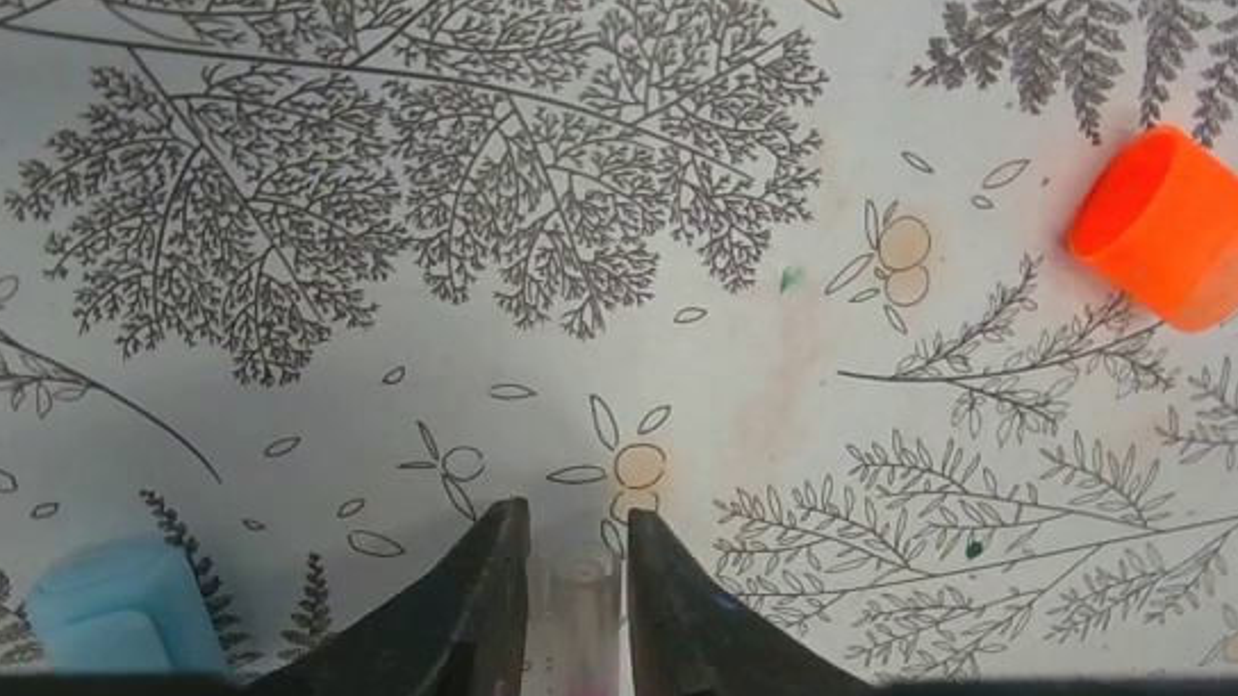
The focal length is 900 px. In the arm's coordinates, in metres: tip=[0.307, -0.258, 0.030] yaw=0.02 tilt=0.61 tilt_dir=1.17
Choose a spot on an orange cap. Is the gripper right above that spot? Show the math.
Orange cap: pixel (1170, 228)
Spot straight below the gripper: (559, 502)
Offset right in the image ~ 0.103 m
Offset up in the image ~ 0.048 m
Image right, in the arm's axes = (cos(yaw), sin(yaw)) = (cos(0.02), sin(0.02)) = (1.000, 0.020)
Image up, in the arm's axes = (-sin(yaw), cos(yaw)) = (-0.020, 1.000)
Move = offset right * image right + offset up * image up = 0.103 * (1.000, 0.020) + 0.048 * (-0.020, 1.000) = (0.102, 0.050) m
New position = tip + move = (0.307, -0.258) + (0.102, 0.050) = (0.409, -0.208) m
Length of the move = sqrt(0.102**2 + 0.050**2) = 0.114 m
Lined up (within 0.02 m)? 0.114 >= 0.02, so no
